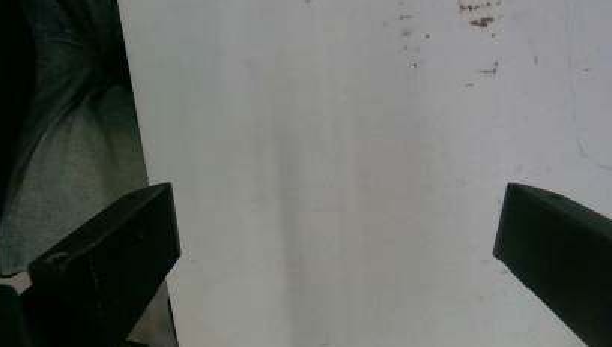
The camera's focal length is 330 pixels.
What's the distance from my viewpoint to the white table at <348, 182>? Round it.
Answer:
22 cm
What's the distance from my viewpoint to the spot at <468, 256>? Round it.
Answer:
23 cm
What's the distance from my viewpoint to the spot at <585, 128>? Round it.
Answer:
23 cm
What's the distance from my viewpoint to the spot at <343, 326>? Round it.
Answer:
23 cm
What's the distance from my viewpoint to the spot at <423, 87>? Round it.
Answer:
22 cm
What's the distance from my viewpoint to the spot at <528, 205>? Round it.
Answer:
8 cm
